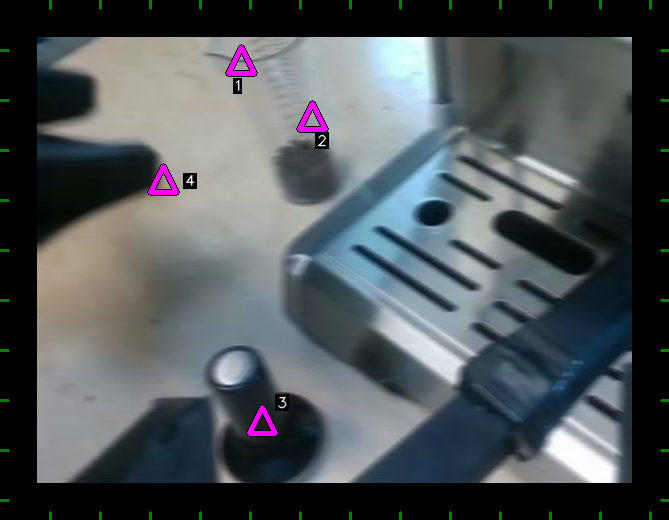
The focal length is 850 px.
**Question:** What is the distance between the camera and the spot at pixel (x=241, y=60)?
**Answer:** Around 45.0 cm

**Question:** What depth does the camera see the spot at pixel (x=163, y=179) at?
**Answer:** Around 57.9 cm

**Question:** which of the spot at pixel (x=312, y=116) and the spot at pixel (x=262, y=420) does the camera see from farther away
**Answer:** The spot at pixel (x=312, y=116)

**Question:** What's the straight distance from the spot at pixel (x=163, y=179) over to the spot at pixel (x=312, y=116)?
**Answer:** Around 13.6 cm

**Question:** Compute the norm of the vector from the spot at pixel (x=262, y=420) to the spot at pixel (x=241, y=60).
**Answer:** Around 18.7 cm

